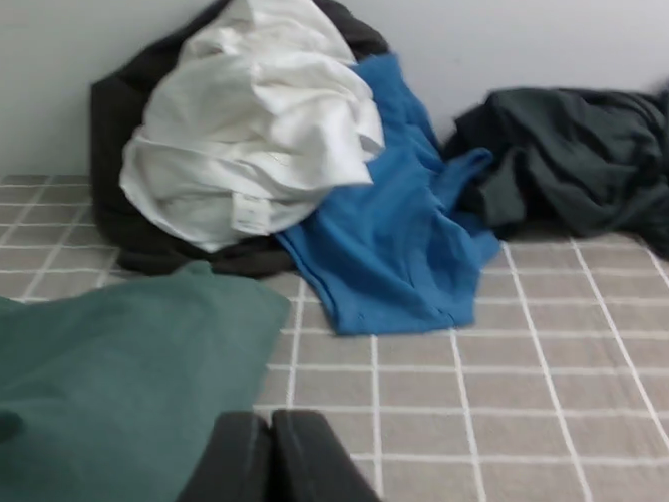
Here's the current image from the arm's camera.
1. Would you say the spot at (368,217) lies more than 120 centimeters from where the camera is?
Nope
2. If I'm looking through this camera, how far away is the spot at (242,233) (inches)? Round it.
24 inches
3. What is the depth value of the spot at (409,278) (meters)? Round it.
0.60 meters
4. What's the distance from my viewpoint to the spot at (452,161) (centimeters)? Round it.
71 centimeters
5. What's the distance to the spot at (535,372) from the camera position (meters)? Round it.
0.53 meters
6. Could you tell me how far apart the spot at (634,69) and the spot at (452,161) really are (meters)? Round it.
0.16 meters
